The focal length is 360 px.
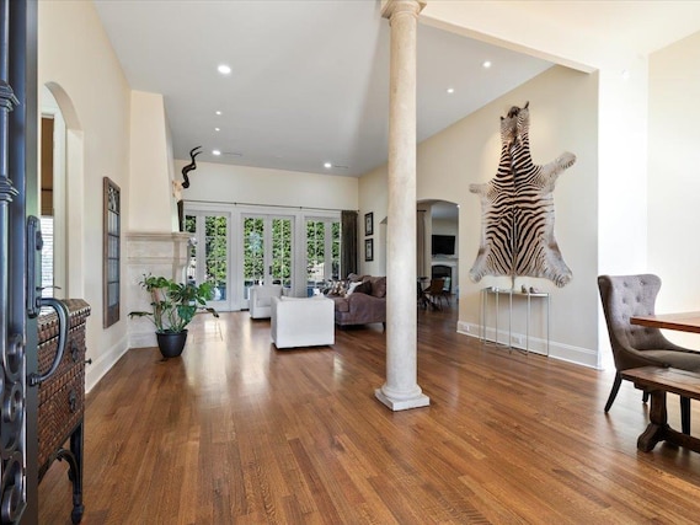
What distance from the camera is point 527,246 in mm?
4763

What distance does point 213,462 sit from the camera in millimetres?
2097

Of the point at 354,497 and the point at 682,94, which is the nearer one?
the point at 354,497

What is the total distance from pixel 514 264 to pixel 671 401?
7.27 ft

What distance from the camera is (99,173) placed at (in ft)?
11.8

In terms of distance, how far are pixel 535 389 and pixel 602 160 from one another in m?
2.58

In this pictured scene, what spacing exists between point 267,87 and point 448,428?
453 centimetres

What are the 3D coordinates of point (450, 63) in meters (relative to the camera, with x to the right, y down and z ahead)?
(1.16, -2.30, 4.20)

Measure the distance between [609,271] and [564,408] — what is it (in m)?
1.96

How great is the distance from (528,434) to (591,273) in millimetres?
2395

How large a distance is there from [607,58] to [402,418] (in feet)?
14.3

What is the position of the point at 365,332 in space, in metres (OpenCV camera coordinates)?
(0.26, 1.17, 6.07)

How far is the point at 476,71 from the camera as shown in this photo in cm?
440

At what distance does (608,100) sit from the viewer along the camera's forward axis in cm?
400

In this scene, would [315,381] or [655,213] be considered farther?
[655,213]

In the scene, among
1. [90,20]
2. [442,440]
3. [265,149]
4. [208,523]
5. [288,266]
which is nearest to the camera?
[208,523]

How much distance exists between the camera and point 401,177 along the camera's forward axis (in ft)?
9.79

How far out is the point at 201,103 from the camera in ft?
17.4

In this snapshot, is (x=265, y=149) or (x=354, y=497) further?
(x=265, y=149)

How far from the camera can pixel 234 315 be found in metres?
8.10

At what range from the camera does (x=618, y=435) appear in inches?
96.1

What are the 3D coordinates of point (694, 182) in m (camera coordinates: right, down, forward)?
(3.65, -0.85, 3.88)

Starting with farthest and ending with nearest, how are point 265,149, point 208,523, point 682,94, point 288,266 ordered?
point 288,266, point 265,149, point 682,94, point 208,523
